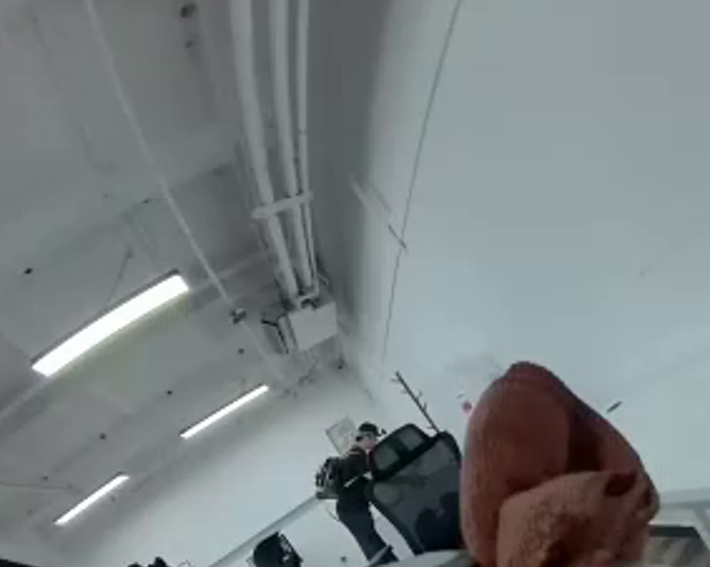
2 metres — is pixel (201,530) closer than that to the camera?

No

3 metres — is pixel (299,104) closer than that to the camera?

Yes

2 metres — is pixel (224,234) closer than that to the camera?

No

